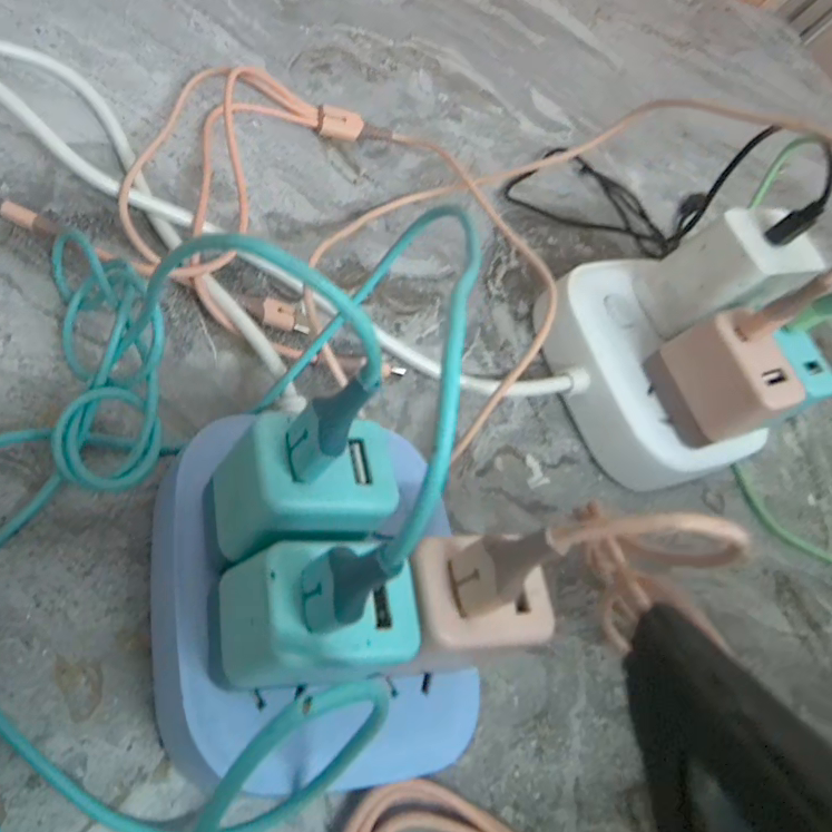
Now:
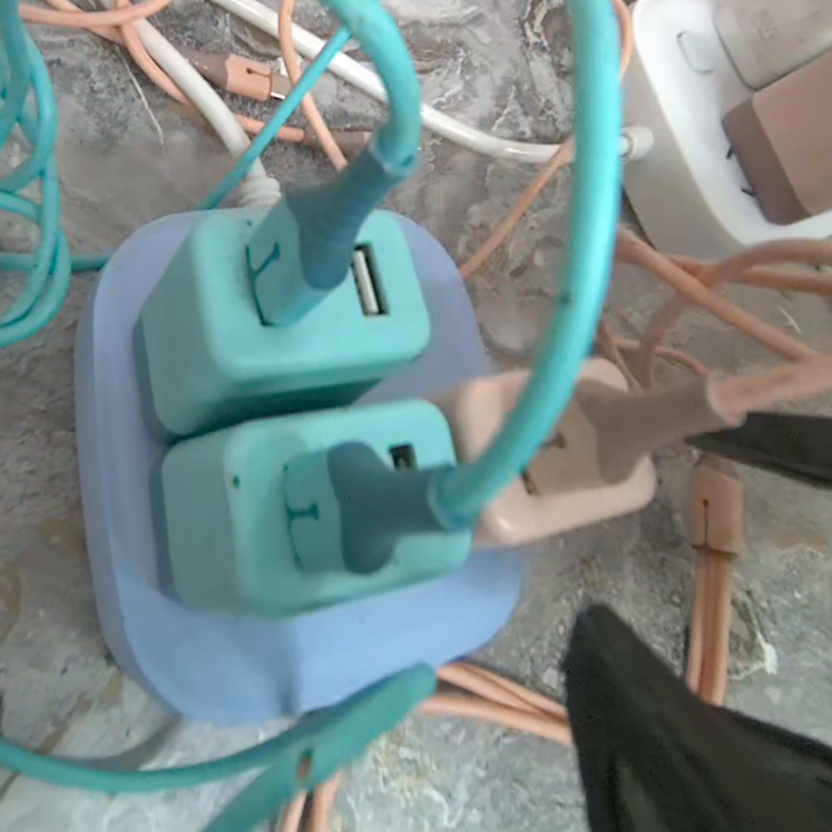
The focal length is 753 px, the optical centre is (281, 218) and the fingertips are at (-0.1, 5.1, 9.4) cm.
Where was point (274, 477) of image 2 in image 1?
[296, 571]
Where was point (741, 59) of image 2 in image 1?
[655, 317]
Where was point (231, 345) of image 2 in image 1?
[274, 491]
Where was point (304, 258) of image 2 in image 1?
[320, 438]
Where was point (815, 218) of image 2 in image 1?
[719, 445]
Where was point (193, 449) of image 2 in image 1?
[242, 567]
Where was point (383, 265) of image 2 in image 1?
[370, 453]
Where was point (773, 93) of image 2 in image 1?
[674, 345]
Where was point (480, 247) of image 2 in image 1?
[453, 450]
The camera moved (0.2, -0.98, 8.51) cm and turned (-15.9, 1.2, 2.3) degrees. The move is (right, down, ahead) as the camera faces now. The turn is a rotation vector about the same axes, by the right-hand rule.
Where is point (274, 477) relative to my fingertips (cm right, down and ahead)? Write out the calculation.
In image 1: (296, 571)
Lens distortion: small, but non-square pixels can throw off triangulation
Depth by eye: about 10.4 cm
Right of the camera: about -0.1 cm
Down from the camera: about 3.3 cm
Offset = (right, down, depth) - fingertips = (-0.1, 3.3, 10.4) - (-0.1, 5.1, 9.4) = (0.0, -1.8, 1.0) cm
Between the fingers? no
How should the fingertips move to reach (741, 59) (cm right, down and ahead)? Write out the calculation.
In image 1: (655, 317)
Lens distortion: small
Without the rotation = (655, 317) rotated by (15.9, -1.2, -2.3) degrees = (637, 92)
Parallax in x = 637 - 741 = -104 px
Pixels from centre = 637 - 281 = 356 px
Depth = (focal length * move right - pixels from centre * move ahead) / parallax = (753 * 0.2 - 356 * 8.51) / (-104) = (150.6 - 3029.56) / (-104) = -2878.96 / (-104) = 27.7 cm
Right of the camera: about 17.0 cm
Down from the camera: about -5.5 cm
Offset = (right, down, depth) - fingertips = (17.0, -5.5, 27.7) - (-0.1, 5.1, 9.4) = (17.1, -10.6, 18.3) cm
Between the fingers? no
